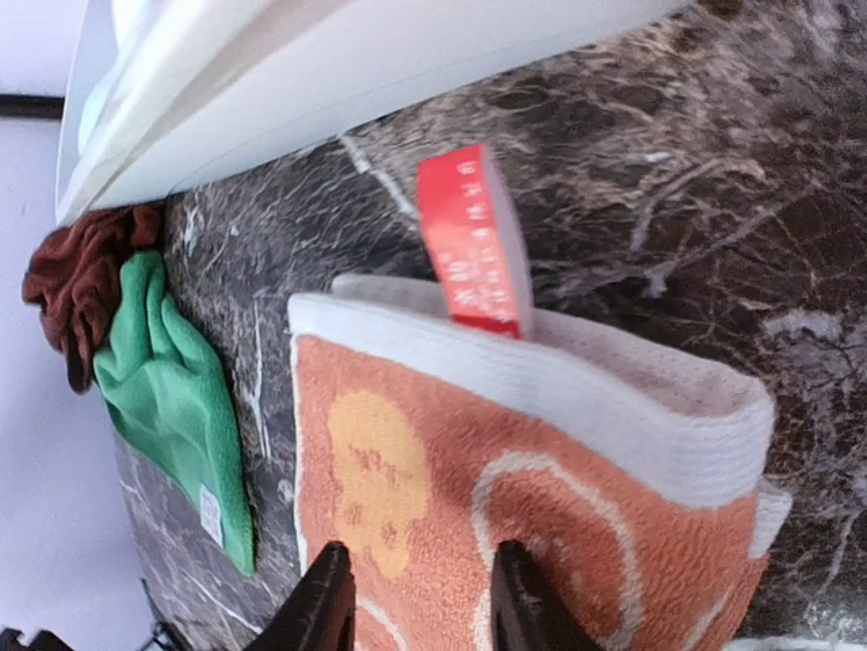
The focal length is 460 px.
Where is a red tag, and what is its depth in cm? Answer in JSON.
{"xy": [472, 246], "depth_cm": 8.3}
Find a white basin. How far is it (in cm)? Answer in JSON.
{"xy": [339, 82], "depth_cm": 8.1}
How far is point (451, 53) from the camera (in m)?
0.075
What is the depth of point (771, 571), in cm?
6.7
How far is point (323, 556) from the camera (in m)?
0.083
